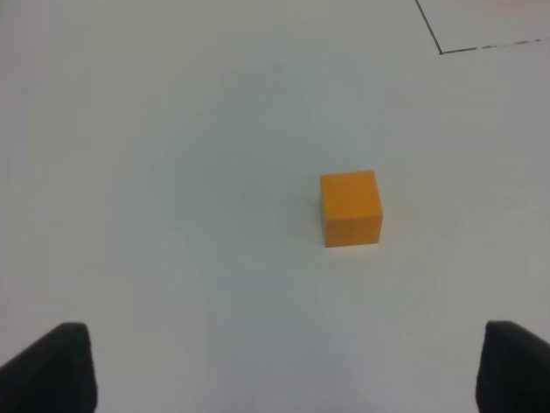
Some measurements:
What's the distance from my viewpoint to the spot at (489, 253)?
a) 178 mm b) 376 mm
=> b
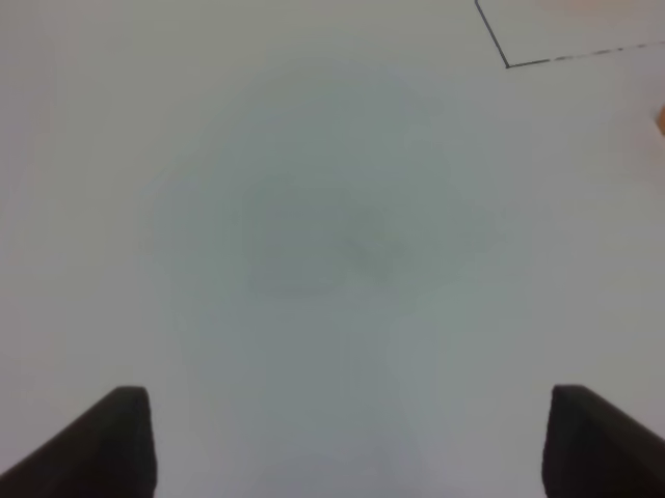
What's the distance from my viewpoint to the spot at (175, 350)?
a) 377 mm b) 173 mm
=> a
